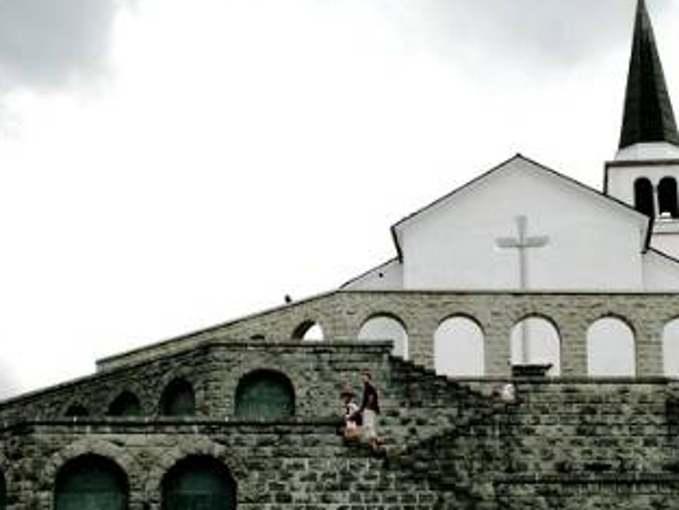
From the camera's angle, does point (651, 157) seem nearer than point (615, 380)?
No

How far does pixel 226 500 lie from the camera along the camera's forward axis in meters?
25.9

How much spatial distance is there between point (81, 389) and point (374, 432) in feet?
34.1

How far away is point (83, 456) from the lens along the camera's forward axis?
26.5 metres

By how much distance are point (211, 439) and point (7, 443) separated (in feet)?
12.9

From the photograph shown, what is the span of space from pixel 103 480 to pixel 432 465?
20.2ft

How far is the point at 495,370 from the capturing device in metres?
35.1

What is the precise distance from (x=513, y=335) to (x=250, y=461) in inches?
456

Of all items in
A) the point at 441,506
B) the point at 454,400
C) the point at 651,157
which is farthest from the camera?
the point at 651,157

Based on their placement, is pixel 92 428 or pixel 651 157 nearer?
pixel 92 428

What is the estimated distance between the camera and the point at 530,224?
44.8 metres

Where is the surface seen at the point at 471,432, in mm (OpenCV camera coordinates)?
(2600, 3510, 27704)

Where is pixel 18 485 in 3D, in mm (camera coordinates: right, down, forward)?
(-5764, 4178, 26404)

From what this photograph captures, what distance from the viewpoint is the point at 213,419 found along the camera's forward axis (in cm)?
2625

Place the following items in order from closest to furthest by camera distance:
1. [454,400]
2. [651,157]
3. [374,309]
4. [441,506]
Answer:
[441,506]
[454,400]
[374,309]
[651,157]

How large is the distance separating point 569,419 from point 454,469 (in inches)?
106

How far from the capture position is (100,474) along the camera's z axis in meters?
26.5

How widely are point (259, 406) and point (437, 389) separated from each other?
4.00 m

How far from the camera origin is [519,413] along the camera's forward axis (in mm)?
28220

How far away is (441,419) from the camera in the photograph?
2976cm

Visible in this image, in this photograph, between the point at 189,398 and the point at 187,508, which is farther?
the point at 189,398

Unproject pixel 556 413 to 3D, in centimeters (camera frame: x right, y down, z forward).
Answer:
(437, 321, 2824)

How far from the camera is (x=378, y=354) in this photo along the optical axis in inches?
1210
